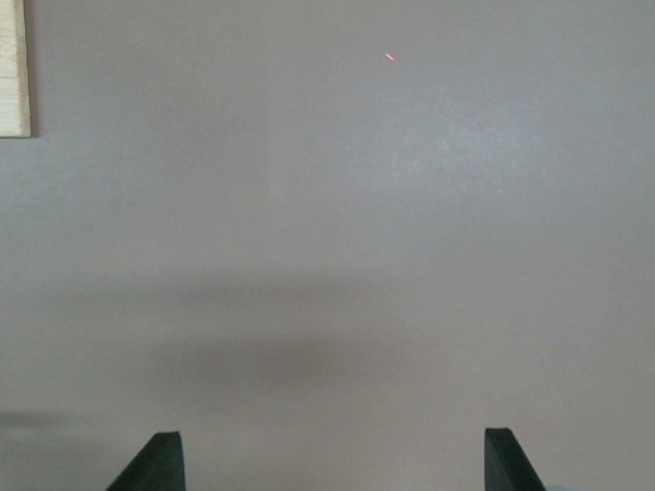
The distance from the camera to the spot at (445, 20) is 56.3 cm.
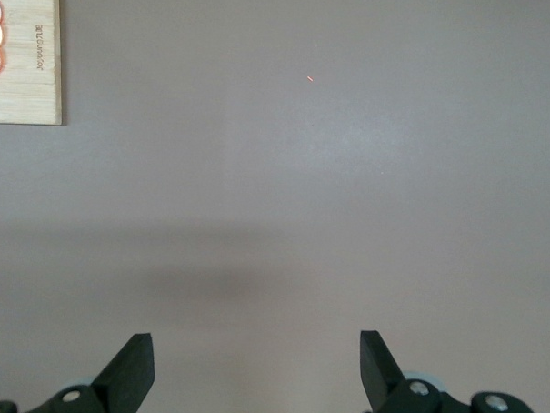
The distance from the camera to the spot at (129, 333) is 62.3 cm.
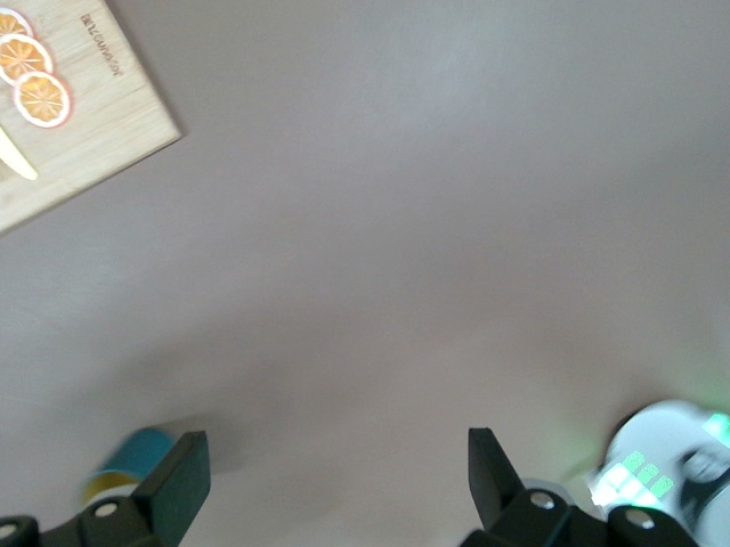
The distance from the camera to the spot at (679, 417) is 59.9 cm.
